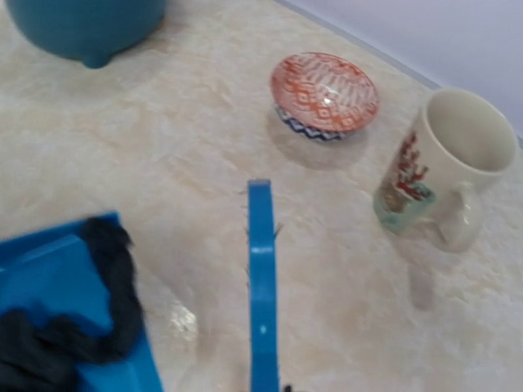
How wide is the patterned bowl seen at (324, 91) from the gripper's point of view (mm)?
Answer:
117 mm
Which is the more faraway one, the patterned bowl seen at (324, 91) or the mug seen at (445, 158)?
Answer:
The patterned bowl is further.
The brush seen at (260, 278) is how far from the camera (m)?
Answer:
I'd estimate 0.115 m.
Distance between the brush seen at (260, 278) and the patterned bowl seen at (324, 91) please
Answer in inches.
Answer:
That's roughly 15.8 in.
